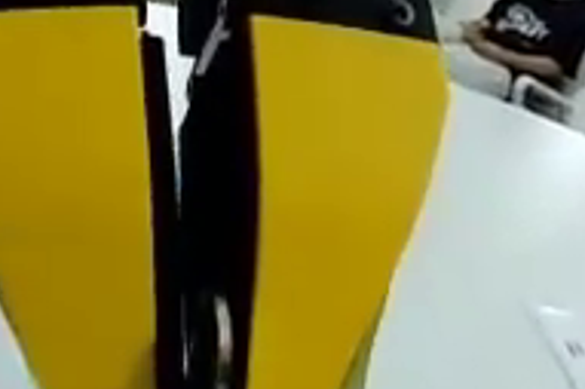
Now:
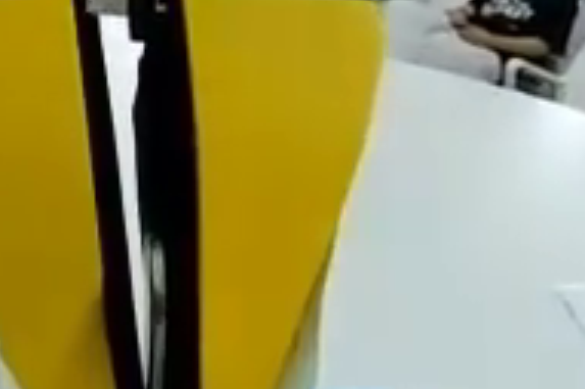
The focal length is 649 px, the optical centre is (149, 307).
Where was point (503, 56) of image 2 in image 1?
[513, 73]
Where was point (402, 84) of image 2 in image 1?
hidden
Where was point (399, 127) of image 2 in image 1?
hidden
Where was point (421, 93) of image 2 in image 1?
hidden
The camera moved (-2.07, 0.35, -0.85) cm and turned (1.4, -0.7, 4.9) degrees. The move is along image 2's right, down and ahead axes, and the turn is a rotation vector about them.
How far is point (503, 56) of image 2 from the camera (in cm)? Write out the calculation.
Same point in image 1: (513, 73)
Lens distortion: too large to triangulate
Estimated depth ~ 183.4 cm
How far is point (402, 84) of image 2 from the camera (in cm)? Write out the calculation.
Same point in image 1: hidden, so can't triangulate
Estimated depth ~ 69.6 cm
